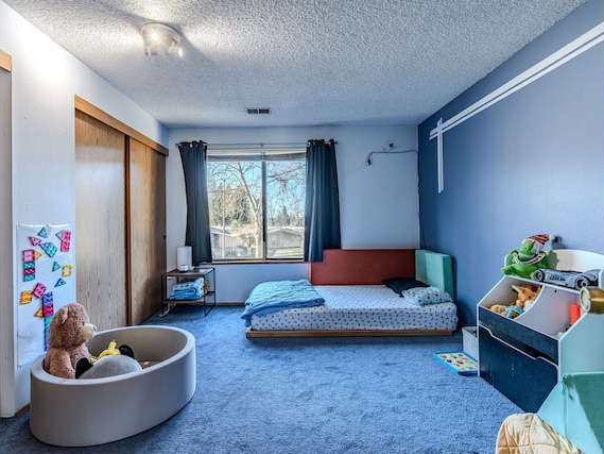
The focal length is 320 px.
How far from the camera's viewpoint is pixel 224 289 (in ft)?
13.8

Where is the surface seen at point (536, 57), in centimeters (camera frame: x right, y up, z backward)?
(158, 114, -225)

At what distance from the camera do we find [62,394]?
1.55m

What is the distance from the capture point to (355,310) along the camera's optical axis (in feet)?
10.2

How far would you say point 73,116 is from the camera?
2.31m

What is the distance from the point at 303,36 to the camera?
2163mm

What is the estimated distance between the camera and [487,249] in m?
2.84

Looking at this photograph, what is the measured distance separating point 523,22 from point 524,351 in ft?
6.67

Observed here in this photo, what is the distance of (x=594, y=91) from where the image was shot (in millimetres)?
1828

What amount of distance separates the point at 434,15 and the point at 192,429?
2777mm

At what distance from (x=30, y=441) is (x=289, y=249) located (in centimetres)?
314

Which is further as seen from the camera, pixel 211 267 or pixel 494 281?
pixel 211 267

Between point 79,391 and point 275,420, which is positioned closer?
point 79,391

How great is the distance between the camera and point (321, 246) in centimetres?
418

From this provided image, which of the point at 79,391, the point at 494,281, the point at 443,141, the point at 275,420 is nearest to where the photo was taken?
the point at 79,391

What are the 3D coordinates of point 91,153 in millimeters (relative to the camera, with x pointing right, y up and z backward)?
(-1784, 620, -2645)

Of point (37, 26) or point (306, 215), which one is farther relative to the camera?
point (306, 215)

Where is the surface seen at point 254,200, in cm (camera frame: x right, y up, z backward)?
(-65, 36, -432)

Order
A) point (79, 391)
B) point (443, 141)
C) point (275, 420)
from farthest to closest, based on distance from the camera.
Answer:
point (443, 141)
point (275, 420)
point (79, 391)

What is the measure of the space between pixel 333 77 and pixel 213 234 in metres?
2.54

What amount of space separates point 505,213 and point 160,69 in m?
2.98

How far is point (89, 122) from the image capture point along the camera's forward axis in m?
2.61

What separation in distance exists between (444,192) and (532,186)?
1.29 m
